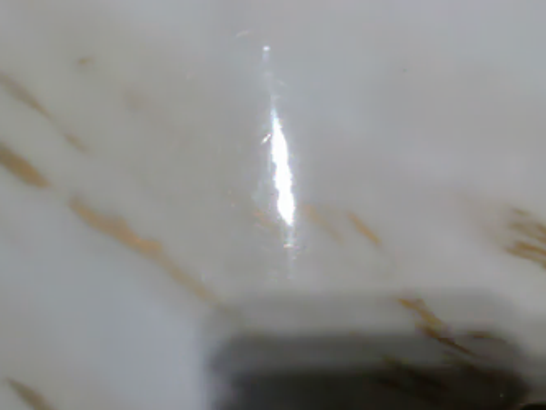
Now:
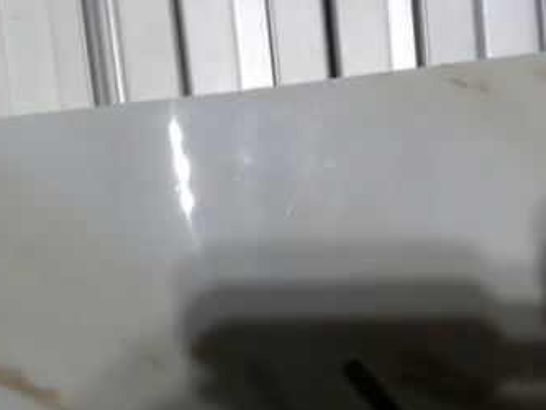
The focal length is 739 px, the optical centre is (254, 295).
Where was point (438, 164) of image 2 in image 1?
out of view
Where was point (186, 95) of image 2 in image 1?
out of view
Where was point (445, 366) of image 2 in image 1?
out of view
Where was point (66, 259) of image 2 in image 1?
[176, 107]
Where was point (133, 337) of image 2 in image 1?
[239, 190]
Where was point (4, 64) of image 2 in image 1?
out of view
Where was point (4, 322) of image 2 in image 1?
[110, 168]
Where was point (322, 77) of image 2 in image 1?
out of view
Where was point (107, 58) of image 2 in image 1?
out of view
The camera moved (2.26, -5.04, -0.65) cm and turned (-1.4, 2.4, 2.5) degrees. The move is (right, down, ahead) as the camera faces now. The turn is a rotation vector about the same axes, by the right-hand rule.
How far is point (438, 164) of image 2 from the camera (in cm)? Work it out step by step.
Same point in image 1: out of view, so can't triangulate
Depth by eye: about 23.2 cm
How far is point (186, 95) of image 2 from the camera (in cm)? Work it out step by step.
Same point in image 1: out of view, so can't triangulate
Depth by eye: about 22.8 cm
